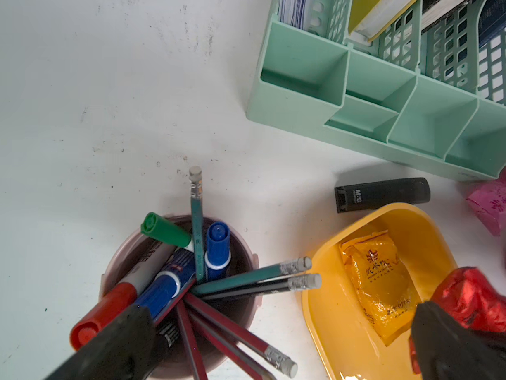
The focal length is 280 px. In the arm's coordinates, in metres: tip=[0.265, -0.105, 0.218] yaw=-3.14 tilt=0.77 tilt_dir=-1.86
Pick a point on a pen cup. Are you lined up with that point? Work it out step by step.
Pen cup: pixel (172, 371)
Where the gripper would land if lowered vertically: (247, 278)
Offset right in the picture ≈ -0.043 m
Offset up in the picture ≈ -0.049 m
Picture right, in the arm's axes = (cos(yaw), sin(yaw)) = (cos(-3.14), sin(-3.14)) = (-1.000, -0.002)
Picture up, in the arm's axes = (-sin(yaw), cos(yaw)) = (0.002, -1.000)
Move = offset right × picture right + offset up × picture up = -0.043 × (-1.000, -0.002) + (-0.049) × (0.002, -1.000) = (0.043, 0.049) m
Target = tip + move = (0.265, -0.105) + (0.043, 0.049) = (0.308, -0.056) m
Distance to move = √(0.043² + 0.049²) = 0.065 m
Lined up (within 0.02 m)? 0.065 ≥ 0.02, so no
